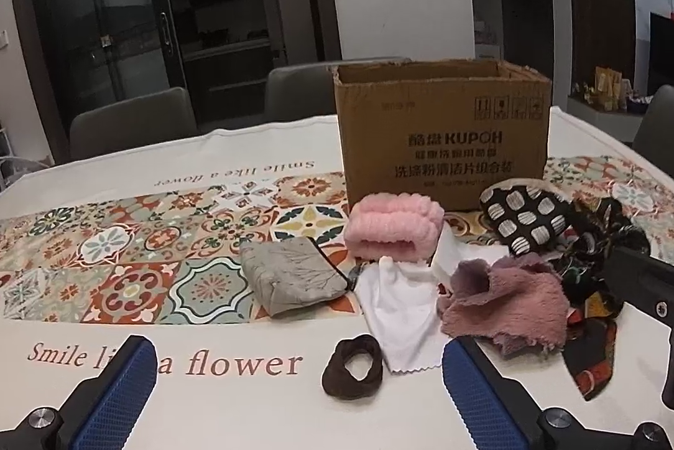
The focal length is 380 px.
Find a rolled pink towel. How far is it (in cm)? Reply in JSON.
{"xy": [394, 228], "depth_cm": 32.9}
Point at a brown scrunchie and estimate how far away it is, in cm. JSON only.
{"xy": [354, 366], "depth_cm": 26.0}
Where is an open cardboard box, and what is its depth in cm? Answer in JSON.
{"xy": [439, 135], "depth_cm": 35.8}
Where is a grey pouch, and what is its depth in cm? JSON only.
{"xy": [291, 275], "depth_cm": 33.4}
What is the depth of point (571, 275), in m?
0.252
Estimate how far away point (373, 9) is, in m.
1.350
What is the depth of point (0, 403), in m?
0.247
